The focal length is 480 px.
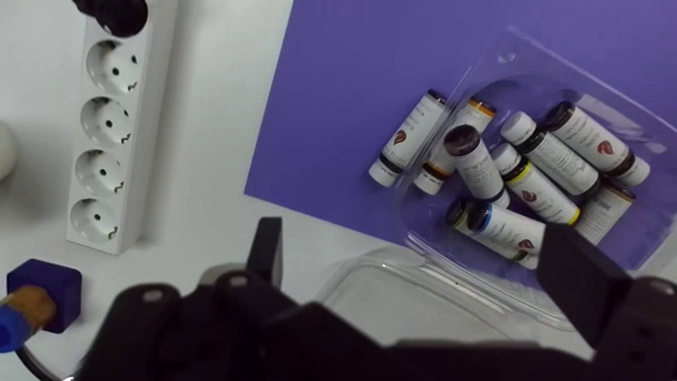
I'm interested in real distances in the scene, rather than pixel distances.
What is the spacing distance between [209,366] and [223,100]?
305mm

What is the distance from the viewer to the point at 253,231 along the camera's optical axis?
1.368 ft

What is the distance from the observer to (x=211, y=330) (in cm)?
11.0

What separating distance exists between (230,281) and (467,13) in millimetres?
296

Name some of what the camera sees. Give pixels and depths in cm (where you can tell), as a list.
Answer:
- clear plastic container [675, 134]
- purple mat [353, 43]: 35.6 cm
- clear lid [401, 298]

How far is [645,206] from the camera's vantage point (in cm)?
36.8

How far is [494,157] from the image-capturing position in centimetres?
35.9

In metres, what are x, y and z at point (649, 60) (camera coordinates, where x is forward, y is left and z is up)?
(0.344, -0.218, 0.091)

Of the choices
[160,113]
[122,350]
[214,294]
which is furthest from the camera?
[160,113]

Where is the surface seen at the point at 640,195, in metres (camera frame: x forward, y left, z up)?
(0.366, -0.225, -0.004)

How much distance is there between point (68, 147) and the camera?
40.5cm

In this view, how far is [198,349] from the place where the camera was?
0.108 m

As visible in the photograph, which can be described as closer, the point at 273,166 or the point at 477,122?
the point at 477,122

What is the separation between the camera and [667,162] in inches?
14.04

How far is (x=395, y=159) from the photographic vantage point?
360 mm

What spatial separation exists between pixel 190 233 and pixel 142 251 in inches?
2.02

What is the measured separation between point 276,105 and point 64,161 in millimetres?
197

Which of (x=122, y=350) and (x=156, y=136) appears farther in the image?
(x=156, y=136)
